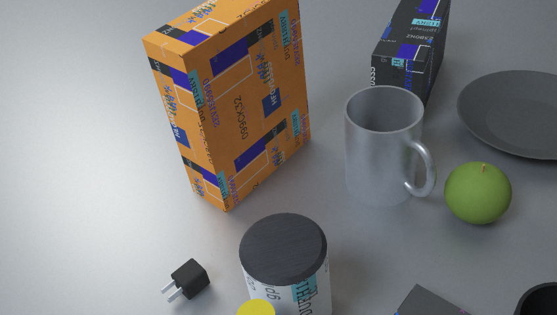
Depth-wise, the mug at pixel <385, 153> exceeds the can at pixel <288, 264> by 5 inches.
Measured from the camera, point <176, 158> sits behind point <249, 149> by 4 inches.
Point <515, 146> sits 24 inches from the camera.
